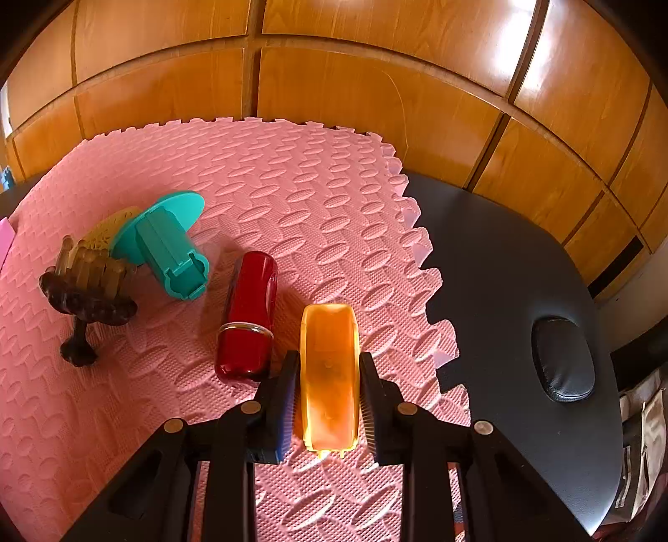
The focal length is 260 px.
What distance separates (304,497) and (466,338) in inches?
5.88

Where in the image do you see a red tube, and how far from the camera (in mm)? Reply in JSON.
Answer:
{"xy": [250, 317], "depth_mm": 114}

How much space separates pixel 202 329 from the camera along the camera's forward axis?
5.15 inches

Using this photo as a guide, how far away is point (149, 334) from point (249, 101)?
1.166 feet

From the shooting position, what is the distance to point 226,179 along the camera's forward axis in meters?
0.211

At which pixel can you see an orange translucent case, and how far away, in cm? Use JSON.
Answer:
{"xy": [329, 367], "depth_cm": 10.7}

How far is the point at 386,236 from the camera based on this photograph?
0.200 meters

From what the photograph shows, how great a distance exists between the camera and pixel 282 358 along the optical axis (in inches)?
5.15

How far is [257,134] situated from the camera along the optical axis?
0.275 m

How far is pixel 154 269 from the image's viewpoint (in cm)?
11.7

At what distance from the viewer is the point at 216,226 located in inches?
6.91

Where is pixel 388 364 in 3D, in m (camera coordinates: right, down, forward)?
(0.034, 0.041, 0.139)

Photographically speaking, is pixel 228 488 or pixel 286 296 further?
pixel 286 296

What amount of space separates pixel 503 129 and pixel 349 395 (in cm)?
45.6

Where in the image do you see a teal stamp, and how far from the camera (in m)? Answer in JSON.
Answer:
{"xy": [166, 246], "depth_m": 0.115}

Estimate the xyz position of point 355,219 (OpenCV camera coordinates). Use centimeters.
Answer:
(2.2, -5.9, 20.5)

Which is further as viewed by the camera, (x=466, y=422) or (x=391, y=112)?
(x=391, y=112)

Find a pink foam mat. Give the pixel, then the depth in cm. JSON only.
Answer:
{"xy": [292, 200], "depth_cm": 20.6}

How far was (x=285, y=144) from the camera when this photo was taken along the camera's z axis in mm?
267

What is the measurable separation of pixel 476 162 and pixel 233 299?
0.441 meters

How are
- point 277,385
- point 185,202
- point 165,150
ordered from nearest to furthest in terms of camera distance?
point 277,385 → point 185,202 → point 165,150
